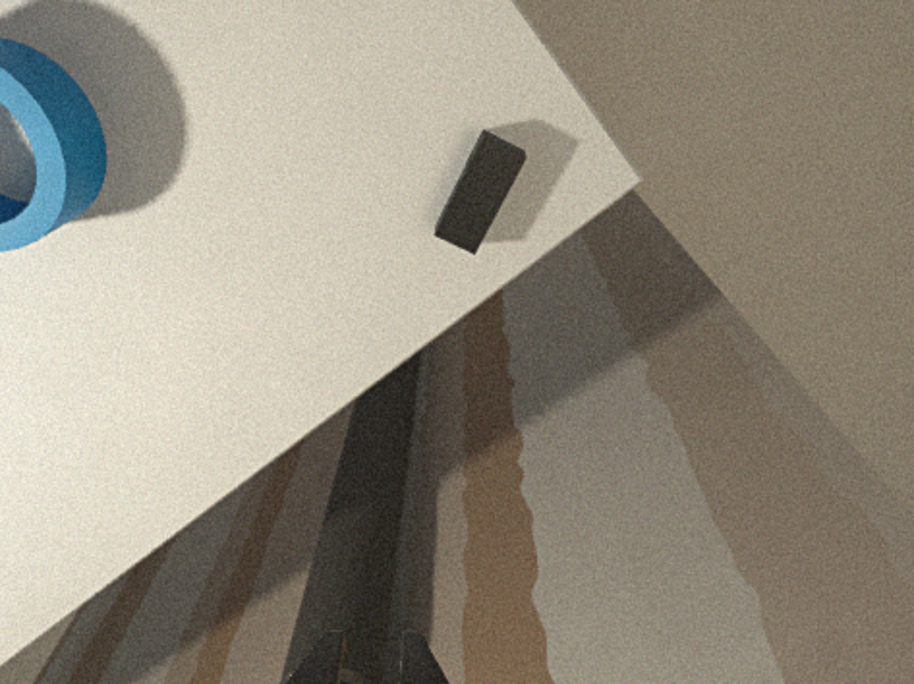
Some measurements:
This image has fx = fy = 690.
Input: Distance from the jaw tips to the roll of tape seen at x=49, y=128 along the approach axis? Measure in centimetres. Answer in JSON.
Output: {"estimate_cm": 27.7}
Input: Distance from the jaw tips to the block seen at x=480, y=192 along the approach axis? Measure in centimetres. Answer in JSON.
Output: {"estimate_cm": 29.6}
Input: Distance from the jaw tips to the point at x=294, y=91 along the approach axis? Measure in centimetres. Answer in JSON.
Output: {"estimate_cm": 32.0}
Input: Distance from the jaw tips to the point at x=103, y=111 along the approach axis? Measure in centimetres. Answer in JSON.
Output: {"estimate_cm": 32.5}
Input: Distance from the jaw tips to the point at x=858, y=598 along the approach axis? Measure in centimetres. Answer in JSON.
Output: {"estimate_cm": 21.2}
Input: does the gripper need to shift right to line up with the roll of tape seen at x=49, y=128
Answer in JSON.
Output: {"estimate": false}
